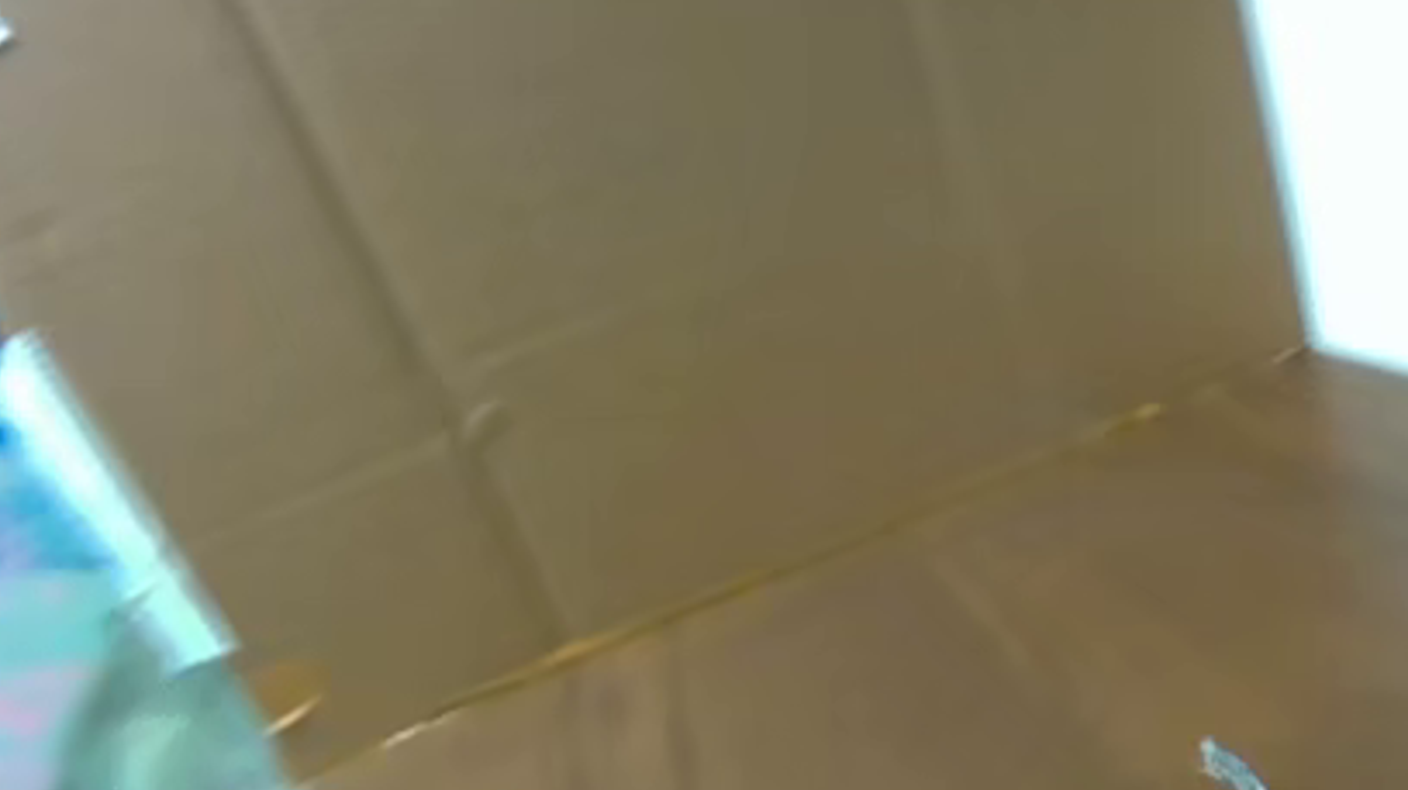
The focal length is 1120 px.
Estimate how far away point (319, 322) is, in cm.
70.8
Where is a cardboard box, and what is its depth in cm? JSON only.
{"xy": [574, 239], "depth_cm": 72.7}
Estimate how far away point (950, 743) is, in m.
0.556
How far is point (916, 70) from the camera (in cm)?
74.2
